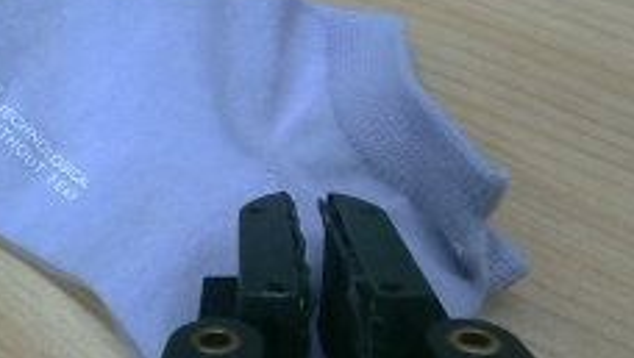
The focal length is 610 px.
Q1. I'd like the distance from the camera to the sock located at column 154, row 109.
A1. about 0.126 m

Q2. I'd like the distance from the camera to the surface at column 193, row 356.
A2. about 0.065 m

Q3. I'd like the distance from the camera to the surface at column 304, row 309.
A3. about 0.077 m

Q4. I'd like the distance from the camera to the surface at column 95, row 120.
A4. about 0.126 m

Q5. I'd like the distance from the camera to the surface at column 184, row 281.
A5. about 0.096 m

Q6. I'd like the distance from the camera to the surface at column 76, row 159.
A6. about 0.119 m

